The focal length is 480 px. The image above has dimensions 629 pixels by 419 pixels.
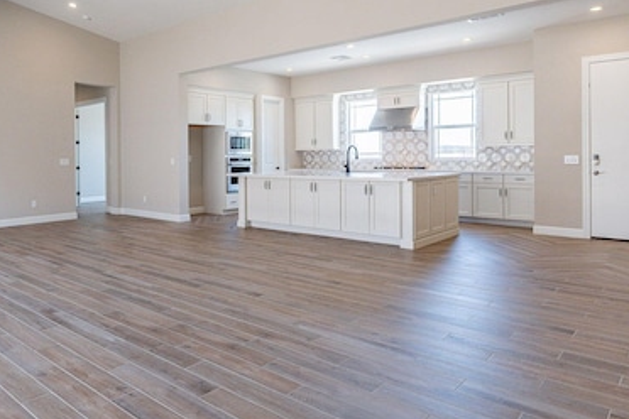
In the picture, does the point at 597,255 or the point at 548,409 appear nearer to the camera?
the point at 548,409

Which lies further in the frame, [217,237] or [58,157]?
[58,157]

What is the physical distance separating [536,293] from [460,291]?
1.94 ft

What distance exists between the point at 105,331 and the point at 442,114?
7437mm

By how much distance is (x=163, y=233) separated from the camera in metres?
6.88

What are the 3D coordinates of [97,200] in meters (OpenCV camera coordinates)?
(-5.53, -0.24, 11.67)

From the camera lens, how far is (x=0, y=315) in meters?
3.35

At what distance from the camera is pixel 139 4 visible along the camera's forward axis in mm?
6843

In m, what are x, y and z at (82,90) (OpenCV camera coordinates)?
(-4.92, -2.51, 9.45)

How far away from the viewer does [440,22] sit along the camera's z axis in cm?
506

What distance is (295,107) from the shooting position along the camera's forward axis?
10.7 m

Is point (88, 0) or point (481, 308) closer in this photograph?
point (481, 308)

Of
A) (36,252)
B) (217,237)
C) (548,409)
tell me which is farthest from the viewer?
(217,237)

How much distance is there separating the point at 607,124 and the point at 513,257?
2.41 meters

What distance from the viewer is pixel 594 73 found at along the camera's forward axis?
21.5 ft

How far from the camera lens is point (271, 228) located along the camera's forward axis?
7321 mm

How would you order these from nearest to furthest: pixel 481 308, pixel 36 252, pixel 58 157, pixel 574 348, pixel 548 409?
pixel 548 409 → pixel 574 348 → pixel 481 308 → pixel 36 252 → pixel 58 157

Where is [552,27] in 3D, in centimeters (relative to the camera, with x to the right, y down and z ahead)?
(316, -248, 675)

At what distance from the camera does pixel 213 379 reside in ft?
8.31

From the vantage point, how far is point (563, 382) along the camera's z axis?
267 centimetres

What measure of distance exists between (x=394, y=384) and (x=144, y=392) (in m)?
1.23

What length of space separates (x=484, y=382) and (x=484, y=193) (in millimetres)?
6119

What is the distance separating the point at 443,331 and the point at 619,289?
2.02m
